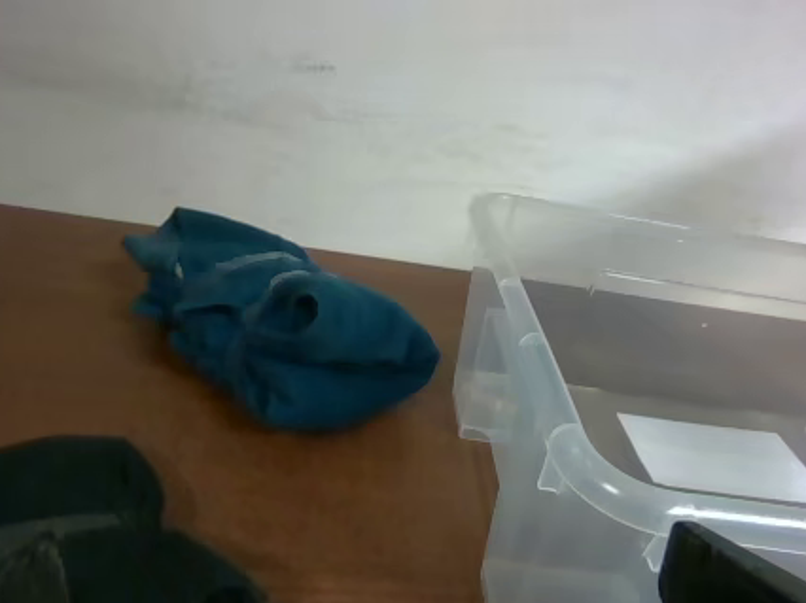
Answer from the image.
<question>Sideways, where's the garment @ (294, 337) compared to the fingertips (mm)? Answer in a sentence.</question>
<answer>The left/right displacement of the garment @ (294, 337) relative to the tool tip is 44 mm to the left.</answer>
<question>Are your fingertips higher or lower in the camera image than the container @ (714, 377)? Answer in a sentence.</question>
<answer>In the camera image, the fingertips appear lower than the container @ (714, 377).</answer>
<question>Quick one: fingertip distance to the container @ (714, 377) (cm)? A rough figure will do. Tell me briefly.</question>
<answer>Straight-line range from the fingertips to the container @ (714, 377): 44 cm.</answer>
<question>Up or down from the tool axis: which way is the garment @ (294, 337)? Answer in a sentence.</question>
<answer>In gripper coordinates, pointing straight at the garment @ (294, 337) requires the gripper to move down.</answer>
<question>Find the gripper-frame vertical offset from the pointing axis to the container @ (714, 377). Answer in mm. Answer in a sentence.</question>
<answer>In the gripper's frame, the vertical correction needed to align with the container @ (714, 377) is 151 mm down.</answer>
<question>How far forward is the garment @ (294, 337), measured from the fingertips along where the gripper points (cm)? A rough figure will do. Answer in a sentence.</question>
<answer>The axial distance from the jaws to the garment @ (294, 337) is 25 cm.</answer>
